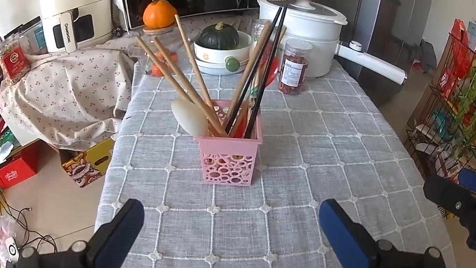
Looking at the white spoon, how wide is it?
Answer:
2.7 cm.
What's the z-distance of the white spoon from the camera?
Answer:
20.4 cm.
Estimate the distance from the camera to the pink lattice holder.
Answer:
25.9 cm.
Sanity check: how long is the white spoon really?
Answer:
5.0 cm.
